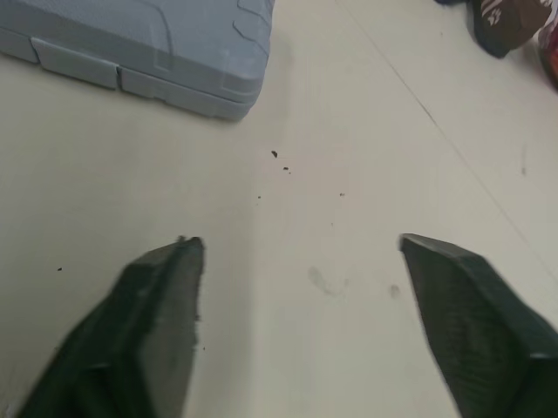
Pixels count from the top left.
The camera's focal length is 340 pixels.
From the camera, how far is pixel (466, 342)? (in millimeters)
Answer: Approx. 69 millimeters
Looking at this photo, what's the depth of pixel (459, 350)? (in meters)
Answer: Approx. 0.071 meters
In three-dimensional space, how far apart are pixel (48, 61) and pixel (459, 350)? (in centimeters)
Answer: Approx. 20.7 centimeters
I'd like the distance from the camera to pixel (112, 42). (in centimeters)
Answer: Approx. 16.1 centimeters
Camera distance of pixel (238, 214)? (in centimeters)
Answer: Approx. 18.9 centimeters
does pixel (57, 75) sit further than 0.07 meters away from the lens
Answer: Yes
